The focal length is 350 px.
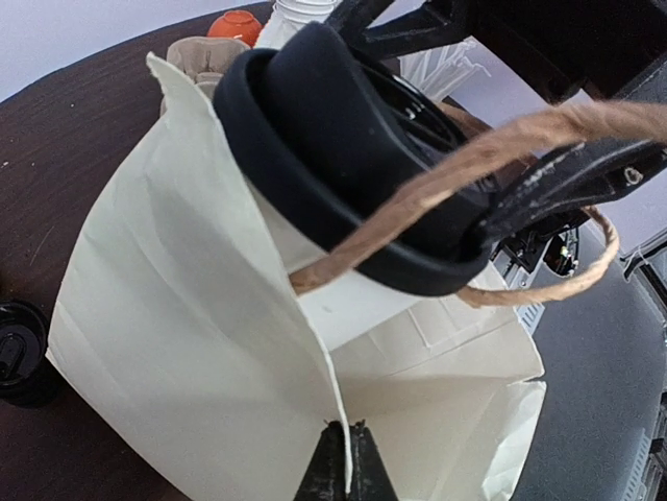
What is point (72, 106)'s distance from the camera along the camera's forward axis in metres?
0.39

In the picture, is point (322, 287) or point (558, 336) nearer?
point (322, 287)

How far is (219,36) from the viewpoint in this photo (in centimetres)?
50.7

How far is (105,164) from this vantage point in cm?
36.9

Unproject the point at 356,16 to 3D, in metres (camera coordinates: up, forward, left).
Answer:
(0.075, 0.089, -0.004)

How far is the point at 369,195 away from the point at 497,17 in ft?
0.36

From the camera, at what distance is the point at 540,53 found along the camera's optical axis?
102 mm

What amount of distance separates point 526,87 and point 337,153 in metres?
0.69

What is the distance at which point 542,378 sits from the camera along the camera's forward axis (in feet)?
1.33

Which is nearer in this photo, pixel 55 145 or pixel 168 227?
pixel 168 227

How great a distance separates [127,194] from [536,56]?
15.1cm

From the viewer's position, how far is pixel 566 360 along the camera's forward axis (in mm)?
433

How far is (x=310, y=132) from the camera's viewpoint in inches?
2.49

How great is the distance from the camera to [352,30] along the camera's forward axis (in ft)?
0.31

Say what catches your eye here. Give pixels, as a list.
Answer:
- bag (188,346)

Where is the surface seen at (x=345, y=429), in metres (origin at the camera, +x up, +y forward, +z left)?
(-0.043, 0.082, 0.000)

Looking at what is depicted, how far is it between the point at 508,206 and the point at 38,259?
442mm

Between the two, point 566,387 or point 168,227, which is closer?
point 168,227
